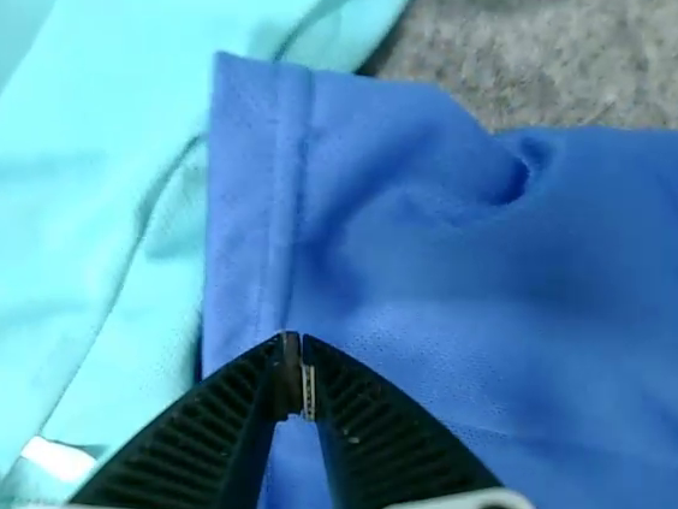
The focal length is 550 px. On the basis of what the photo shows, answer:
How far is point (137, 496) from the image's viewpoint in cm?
8.1

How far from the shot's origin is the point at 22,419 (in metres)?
0.14

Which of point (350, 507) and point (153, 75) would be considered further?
point (153, 75)

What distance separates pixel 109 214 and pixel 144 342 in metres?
0.03

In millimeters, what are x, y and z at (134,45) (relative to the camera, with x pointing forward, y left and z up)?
(117, 44, 45)

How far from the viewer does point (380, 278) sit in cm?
12.5

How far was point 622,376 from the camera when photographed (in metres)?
0.14

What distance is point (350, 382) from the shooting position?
108 mm

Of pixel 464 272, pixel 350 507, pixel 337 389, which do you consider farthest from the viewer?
pixel 464 272

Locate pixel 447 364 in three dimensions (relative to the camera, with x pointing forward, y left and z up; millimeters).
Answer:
(134, -26, -27)

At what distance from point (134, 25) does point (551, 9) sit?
9.0cm

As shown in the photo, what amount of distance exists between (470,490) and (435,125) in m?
0.07

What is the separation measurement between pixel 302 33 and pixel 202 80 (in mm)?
24

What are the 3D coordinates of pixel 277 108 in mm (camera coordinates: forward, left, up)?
(108, 12, 29)

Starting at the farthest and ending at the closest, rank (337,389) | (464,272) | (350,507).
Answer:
(464,272)
(337,389)
(350,507)

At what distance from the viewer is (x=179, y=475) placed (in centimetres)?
8.5

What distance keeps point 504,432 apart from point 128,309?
0.10 m

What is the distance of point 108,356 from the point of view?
0.436ft

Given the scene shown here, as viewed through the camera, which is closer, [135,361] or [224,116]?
[224,116]

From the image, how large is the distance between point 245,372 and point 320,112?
0.181 feet

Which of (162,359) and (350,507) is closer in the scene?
(350,507)

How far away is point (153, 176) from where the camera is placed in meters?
0.12

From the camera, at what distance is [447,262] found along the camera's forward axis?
0.13 meters
